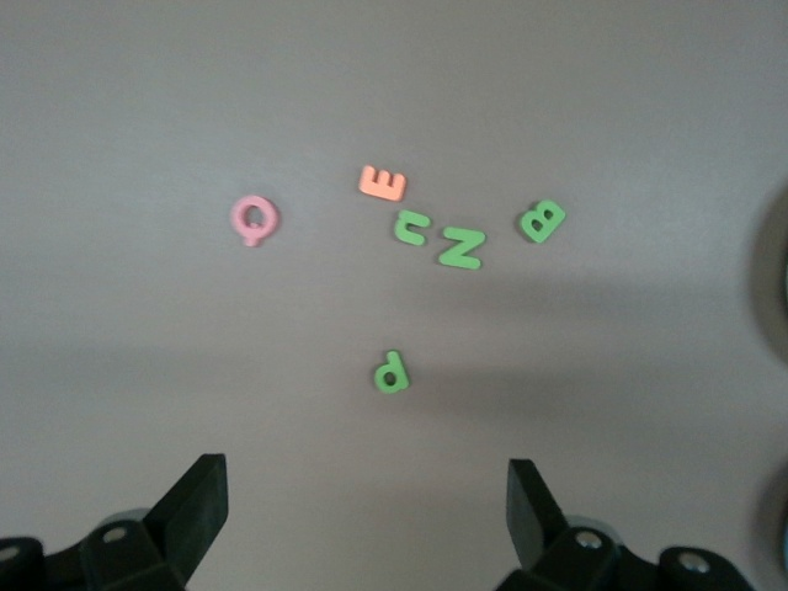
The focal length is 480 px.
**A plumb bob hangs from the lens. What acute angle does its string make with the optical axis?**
7 deg

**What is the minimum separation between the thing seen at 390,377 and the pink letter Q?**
13.1 cm

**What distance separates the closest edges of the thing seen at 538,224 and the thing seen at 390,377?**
13.8 cm

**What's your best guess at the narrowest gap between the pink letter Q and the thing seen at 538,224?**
18.7 cm

